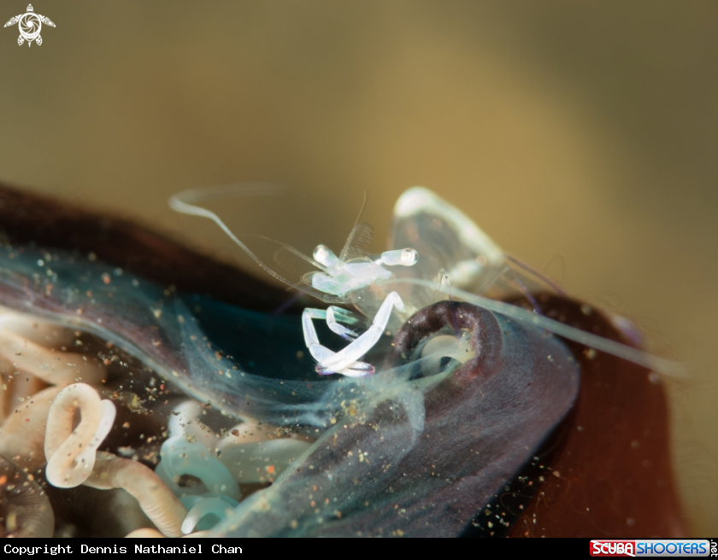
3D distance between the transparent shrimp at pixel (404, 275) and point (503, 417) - 10 millimetres
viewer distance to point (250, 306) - 33 millimetres
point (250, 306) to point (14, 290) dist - 14 millimetres
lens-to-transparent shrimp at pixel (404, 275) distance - 27 millimetres
